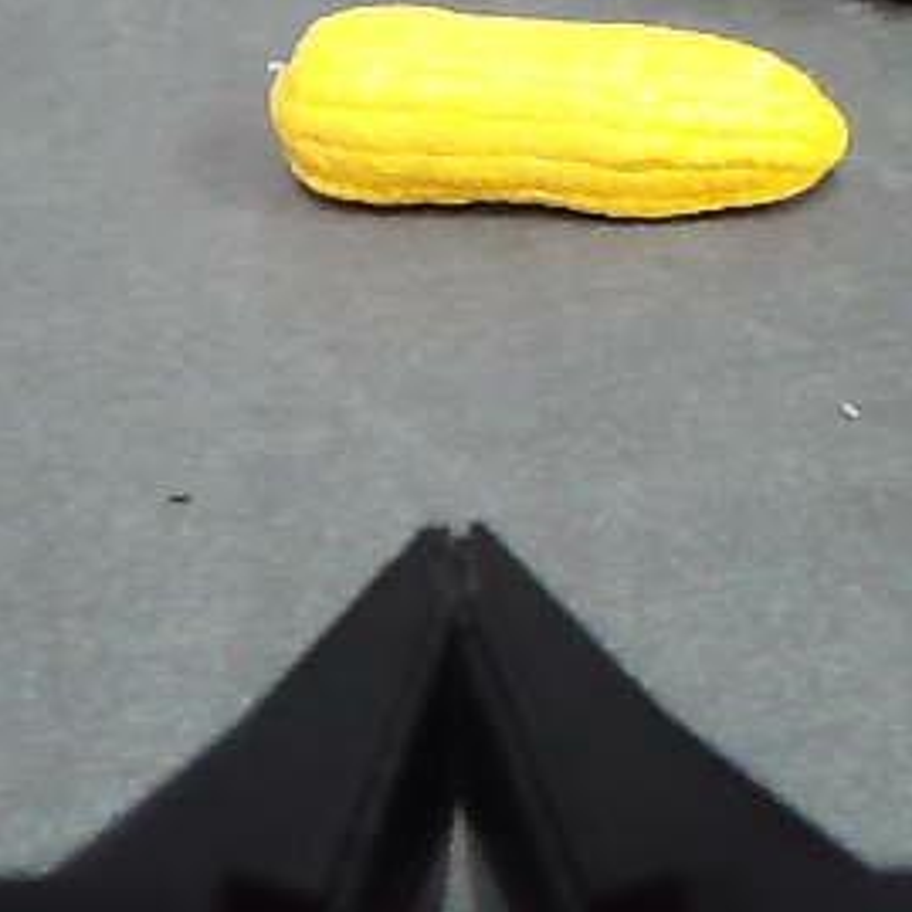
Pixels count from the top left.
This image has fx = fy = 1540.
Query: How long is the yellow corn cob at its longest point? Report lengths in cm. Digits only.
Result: 13.5
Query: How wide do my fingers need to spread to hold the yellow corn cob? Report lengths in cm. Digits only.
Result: 4.3
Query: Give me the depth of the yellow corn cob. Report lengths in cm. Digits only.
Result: 35.7
